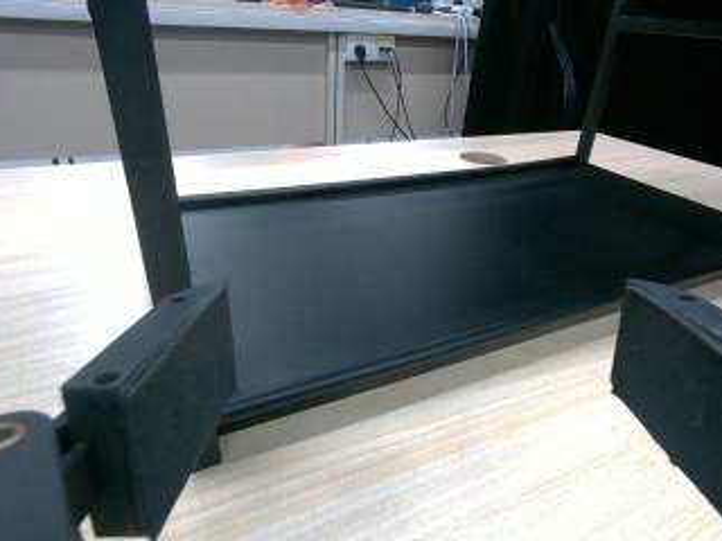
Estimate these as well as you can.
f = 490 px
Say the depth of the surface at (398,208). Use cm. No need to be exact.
30 centimetres
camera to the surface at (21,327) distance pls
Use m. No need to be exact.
0.19 metres
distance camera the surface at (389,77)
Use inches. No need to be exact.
61 inches
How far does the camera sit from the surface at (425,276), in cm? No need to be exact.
22 centimetres
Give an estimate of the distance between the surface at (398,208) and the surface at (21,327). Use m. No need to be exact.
0.19 metres
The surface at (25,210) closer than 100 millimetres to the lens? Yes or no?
no
